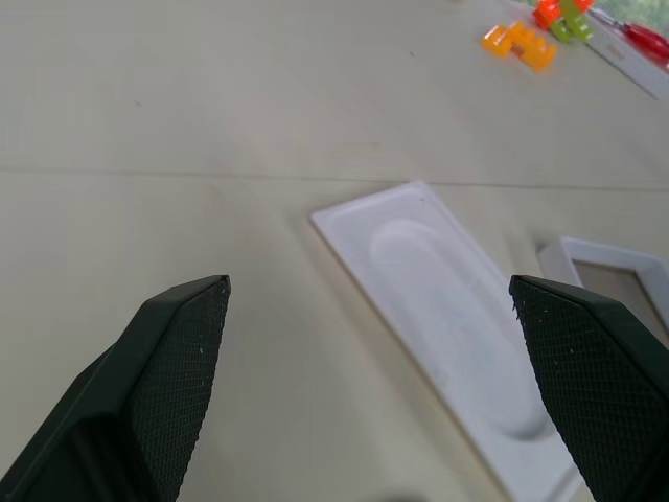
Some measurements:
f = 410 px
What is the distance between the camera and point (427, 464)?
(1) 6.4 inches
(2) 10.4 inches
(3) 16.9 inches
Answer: 1
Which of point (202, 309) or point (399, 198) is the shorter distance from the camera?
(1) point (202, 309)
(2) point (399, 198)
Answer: 1
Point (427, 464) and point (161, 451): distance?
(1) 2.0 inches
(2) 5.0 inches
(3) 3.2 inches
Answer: 2
